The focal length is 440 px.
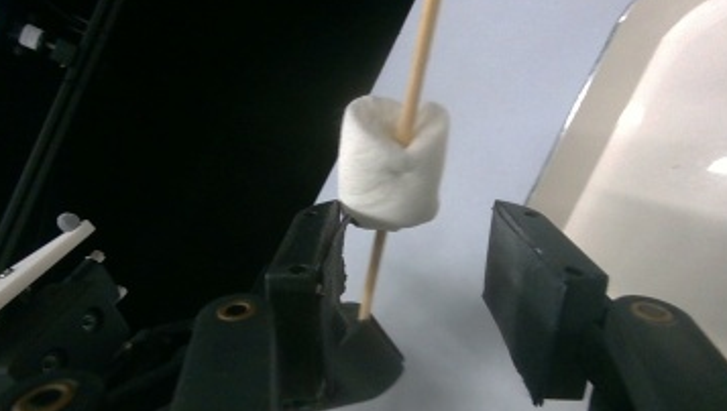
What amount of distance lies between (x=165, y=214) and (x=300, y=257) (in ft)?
3.358

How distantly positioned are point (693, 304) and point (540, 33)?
0.173 meters

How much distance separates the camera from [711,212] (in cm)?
13.1

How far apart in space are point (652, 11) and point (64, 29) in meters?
1.043

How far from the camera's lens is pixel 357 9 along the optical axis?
104.4cm

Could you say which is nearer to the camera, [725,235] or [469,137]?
[725,235]

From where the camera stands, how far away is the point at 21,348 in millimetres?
129

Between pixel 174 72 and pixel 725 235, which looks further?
pixel 174 72

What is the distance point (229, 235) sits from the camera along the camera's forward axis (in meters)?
1.059

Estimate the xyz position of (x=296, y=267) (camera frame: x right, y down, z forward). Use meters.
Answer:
(-0.011, 0.010, 0.074)

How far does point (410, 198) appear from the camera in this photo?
10.1cm

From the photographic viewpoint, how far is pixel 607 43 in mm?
172

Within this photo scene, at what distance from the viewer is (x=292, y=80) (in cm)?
103.1

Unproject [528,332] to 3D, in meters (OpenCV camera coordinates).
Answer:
(0.032, 0.025, 0.084)

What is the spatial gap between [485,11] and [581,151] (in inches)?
7.14

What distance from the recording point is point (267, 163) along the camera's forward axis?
1.054 m

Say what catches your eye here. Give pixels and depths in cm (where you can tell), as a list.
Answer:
- marshmallow (396, 175): 9.3 cm
- skewer (426, 33)
